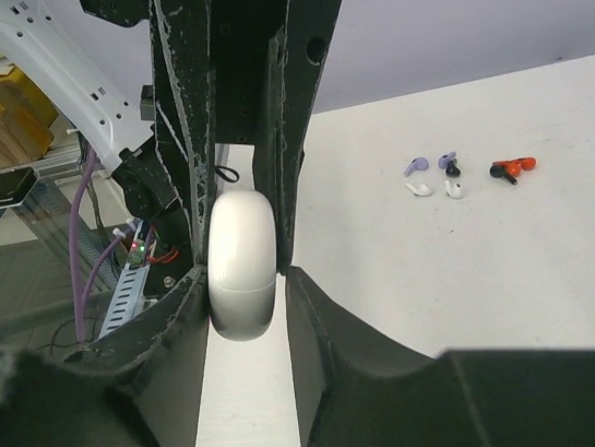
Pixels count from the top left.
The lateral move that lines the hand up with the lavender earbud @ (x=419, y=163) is 0.21 m right.
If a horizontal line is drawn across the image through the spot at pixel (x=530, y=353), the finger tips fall above it.
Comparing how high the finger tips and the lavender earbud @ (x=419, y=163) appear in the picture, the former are lower.
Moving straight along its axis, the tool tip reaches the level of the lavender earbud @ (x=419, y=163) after 0.31 m.
